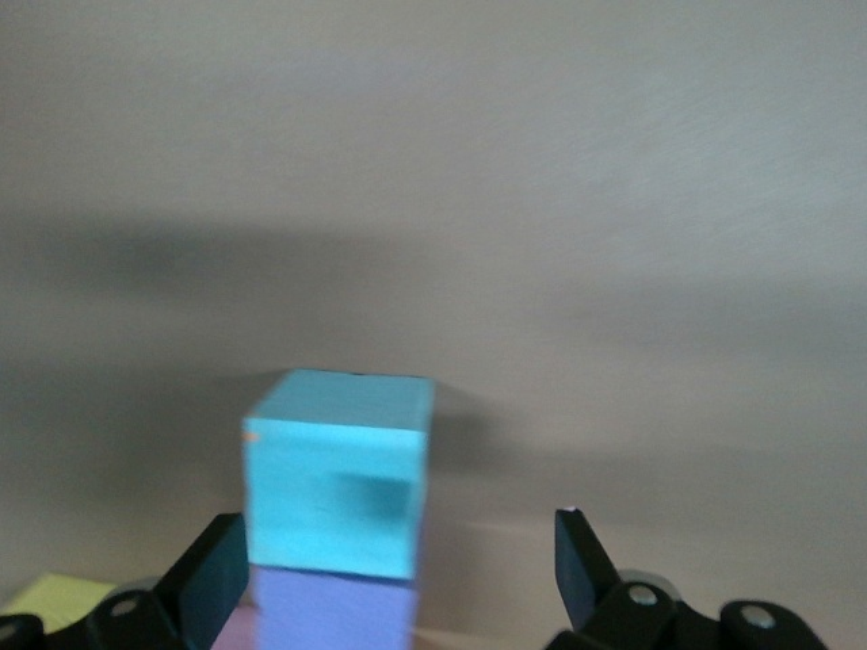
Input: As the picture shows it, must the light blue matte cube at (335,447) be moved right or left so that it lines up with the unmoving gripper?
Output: Right
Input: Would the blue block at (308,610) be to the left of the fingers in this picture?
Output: Yes
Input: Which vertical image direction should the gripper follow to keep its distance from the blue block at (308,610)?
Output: Up
